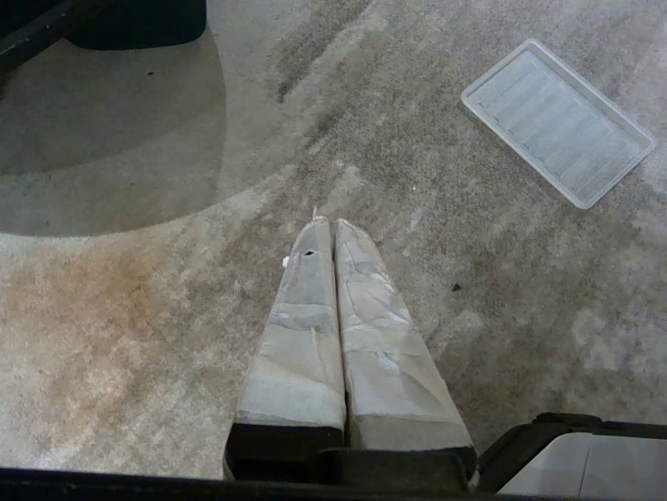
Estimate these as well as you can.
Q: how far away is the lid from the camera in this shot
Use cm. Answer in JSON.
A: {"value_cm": 73}
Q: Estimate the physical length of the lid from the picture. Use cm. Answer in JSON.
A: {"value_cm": 27}
